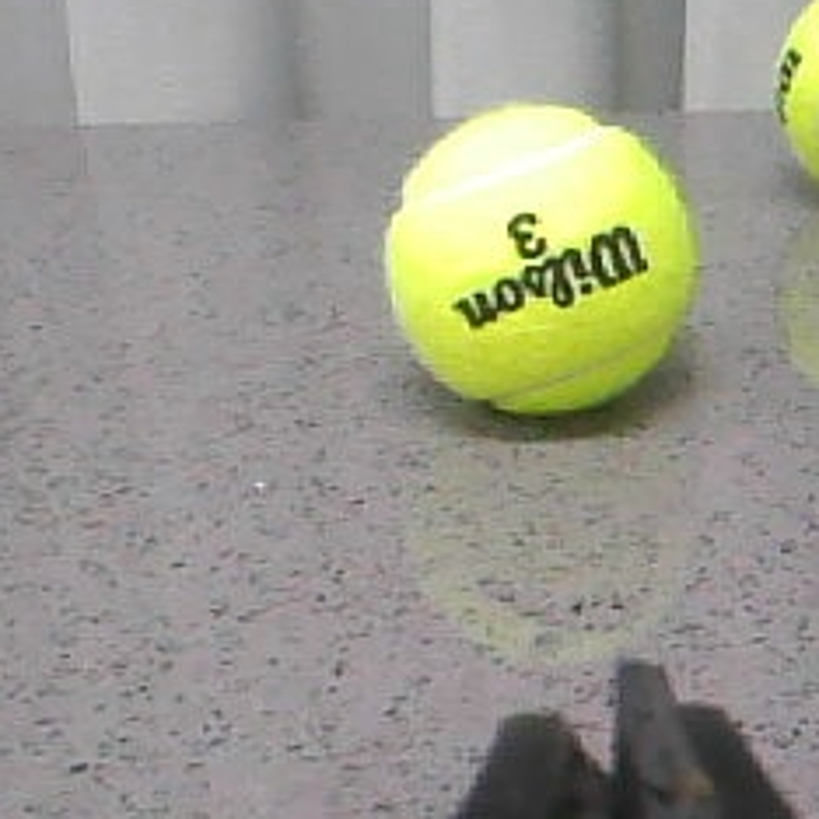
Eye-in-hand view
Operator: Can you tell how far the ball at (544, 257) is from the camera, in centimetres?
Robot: 36.7
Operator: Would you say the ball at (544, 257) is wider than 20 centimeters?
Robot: no
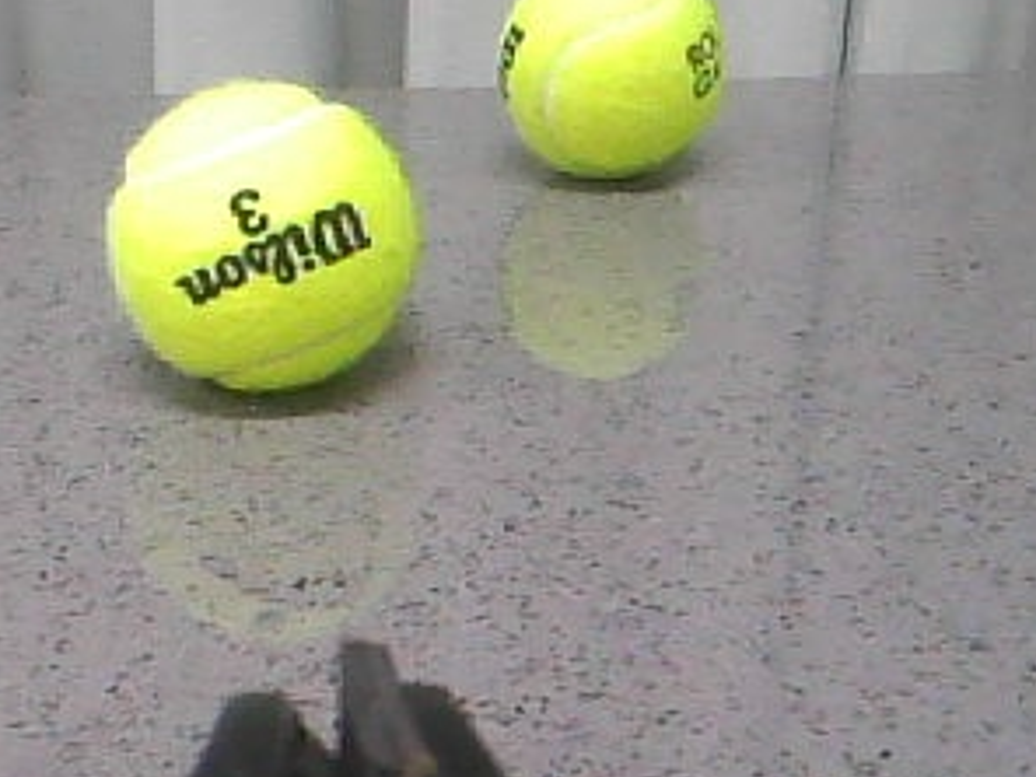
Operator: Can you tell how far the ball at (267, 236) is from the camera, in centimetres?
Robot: 36.6
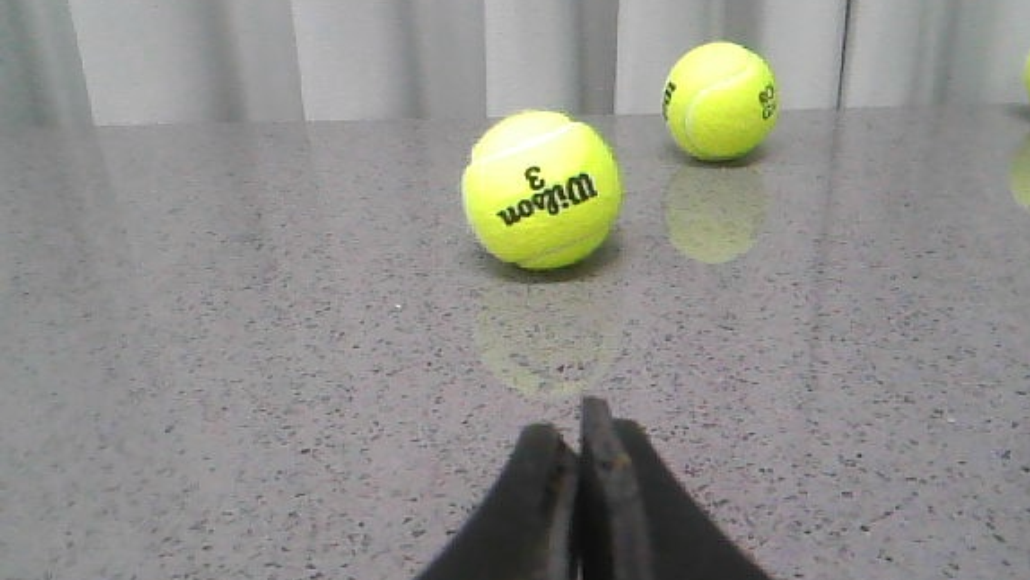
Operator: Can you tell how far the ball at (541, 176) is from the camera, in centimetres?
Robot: 36.7
